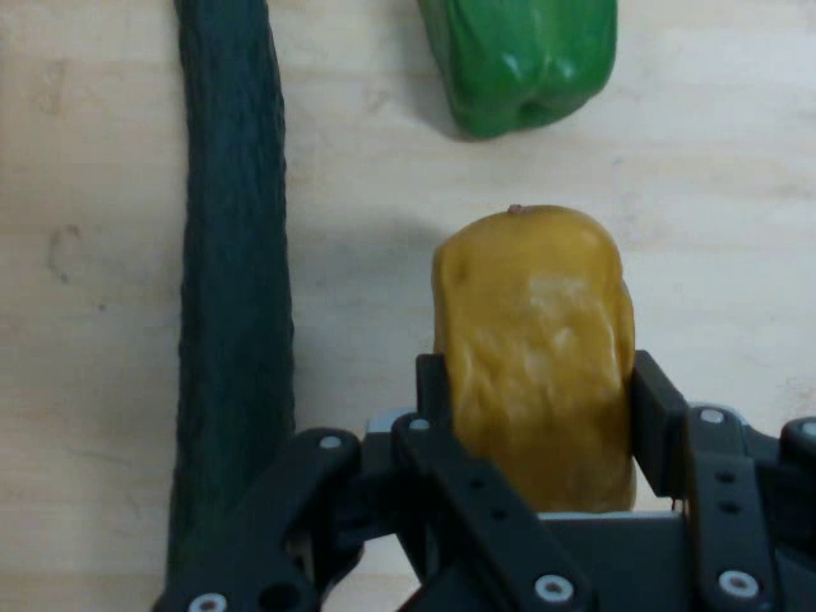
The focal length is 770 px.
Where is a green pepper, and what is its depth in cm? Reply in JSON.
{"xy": [523, 58], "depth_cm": 27.3}
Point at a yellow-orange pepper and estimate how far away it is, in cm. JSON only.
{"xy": [536, 358], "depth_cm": 17.8}
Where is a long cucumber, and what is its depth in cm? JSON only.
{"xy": [236, 282], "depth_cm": 28.3}
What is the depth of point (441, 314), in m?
0.189
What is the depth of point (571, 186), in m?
0.321
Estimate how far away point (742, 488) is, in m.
0.116
